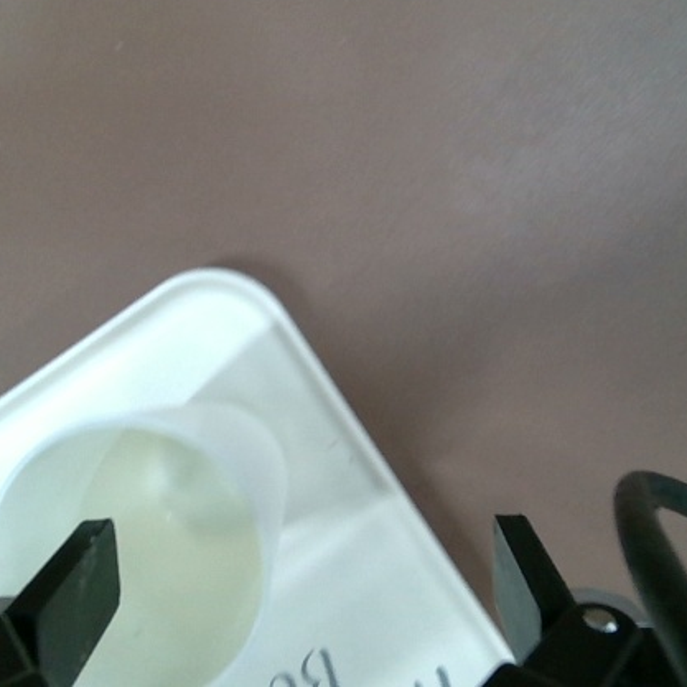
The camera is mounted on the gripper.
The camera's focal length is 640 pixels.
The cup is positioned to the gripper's left.
